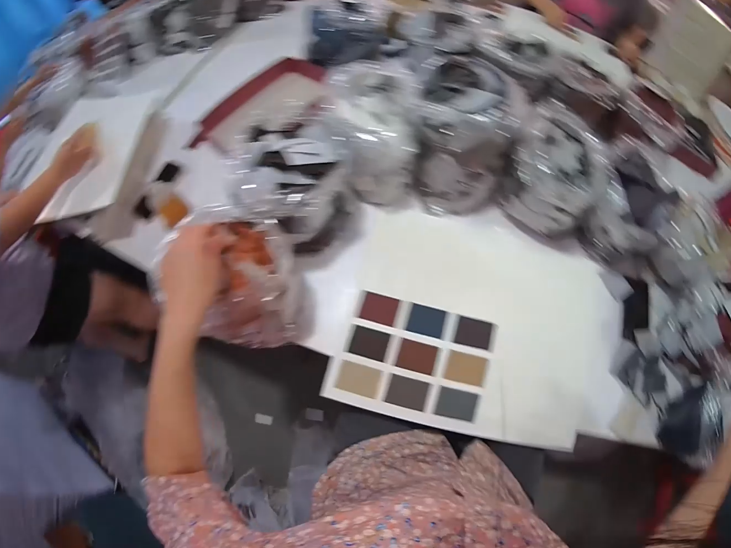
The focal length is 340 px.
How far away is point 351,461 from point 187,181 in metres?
0.681

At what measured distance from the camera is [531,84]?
23.38 inches

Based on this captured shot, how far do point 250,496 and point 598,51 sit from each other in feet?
6.395

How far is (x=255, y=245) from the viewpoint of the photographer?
45.9 centimetres

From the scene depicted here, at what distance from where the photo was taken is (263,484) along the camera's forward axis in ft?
3.542

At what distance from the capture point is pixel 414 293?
56.1 cm

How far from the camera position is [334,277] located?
22.93 inches

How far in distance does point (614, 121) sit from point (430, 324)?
0.620 meters

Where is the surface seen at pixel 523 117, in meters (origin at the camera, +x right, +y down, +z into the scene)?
(0.251, -0.257, 0.468)

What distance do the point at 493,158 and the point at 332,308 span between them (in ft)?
1.198

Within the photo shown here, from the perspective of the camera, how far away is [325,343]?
0.543 m

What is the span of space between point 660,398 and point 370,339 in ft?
1.896

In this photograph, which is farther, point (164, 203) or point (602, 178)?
point (164, 203)

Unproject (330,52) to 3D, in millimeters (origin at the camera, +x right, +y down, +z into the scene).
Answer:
(-94, -515, 672)

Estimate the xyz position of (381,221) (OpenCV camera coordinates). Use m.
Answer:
(0.030, -0.097, 0.625)

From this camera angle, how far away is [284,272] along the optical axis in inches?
17.48

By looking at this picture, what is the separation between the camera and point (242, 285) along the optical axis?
0.421 metres

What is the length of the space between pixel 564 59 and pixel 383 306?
720 millimetres

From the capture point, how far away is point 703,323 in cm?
35.7
